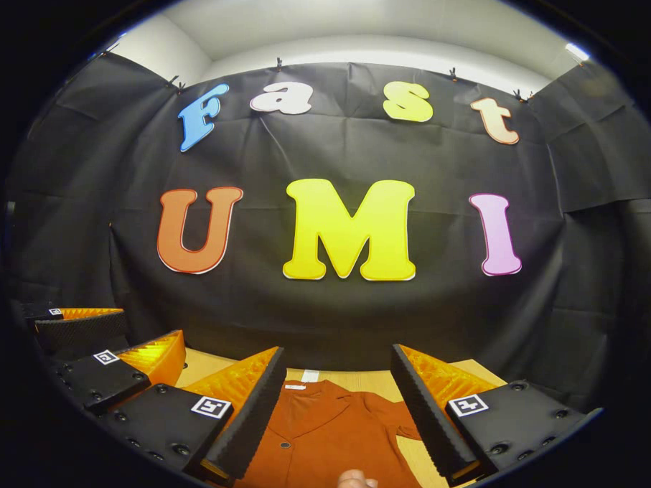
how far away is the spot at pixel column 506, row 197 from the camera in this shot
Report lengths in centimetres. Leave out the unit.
57.1
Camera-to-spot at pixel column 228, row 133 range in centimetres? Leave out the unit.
64.0
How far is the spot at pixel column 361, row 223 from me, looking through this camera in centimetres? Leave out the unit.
57.7
